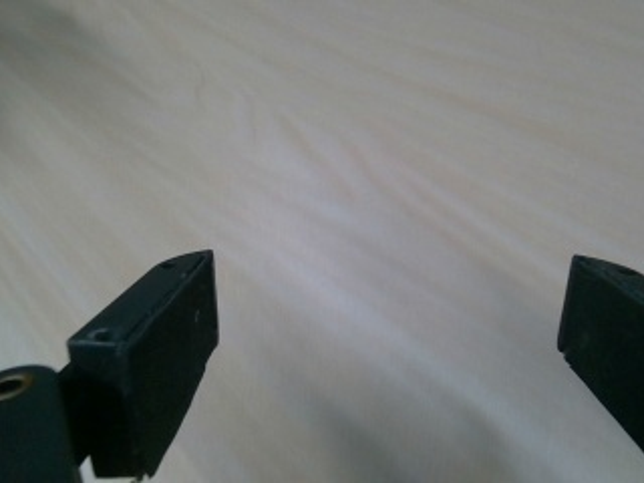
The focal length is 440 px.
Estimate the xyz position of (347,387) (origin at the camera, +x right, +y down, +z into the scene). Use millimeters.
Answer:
(8, 45, 135)

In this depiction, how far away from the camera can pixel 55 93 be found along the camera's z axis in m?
0.239

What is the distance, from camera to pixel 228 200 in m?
0.184

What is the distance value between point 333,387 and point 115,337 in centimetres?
8.5

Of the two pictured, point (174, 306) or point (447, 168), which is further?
point (447, 168)

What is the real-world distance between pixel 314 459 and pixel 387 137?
0.450 ft

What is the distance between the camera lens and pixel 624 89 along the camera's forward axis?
0.686 feet

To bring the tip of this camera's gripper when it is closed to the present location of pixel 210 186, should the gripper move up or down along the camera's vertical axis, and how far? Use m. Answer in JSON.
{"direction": "up", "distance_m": 0.030}

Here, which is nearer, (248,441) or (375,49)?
(248,441)

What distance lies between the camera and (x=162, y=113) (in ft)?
0.727

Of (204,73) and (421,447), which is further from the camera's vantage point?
(204,73)

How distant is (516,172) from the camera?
182mm

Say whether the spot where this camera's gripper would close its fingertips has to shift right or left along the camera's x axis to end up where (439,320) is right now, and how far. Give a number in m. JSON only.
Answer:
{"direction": "right", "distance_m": 0.025}

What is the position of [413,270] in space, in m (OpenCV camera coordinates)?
(0.033, 0.011, 0.157)

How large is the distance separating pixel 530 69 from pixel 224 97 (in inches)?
6.31

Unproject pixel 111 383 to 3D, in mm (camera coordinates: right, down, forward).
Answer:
(-29, 20, 63)

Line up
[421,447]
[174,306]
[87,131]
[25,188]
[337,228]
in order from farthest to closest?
[87,131], [25,188], [337,228], [421,447], [174,306]

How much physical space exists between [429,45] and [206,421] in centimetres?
22.0

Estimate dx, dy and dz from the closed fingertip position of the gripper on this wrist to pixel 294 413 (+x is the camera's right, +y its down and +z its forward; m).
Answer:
(-0.023, 0.045, 0.020)

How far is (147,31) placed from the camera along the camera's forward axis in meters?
0.272

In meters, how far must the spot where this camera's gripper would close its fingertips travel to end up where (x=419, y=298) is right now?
0.045

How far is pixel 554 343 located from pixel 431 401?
0.150 feet

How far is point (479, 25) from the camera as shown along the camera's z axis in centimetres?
25.2

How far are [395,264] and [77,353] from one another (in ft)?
0.376

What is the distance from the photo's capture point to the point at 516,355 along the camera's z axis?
13.6 centimetres

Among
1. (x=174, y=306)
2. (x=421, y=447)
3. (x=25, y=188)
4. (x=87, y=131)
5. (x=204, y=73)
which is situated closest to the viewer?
(x=174, y=306)

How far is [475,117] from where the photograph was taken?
0.204 metres
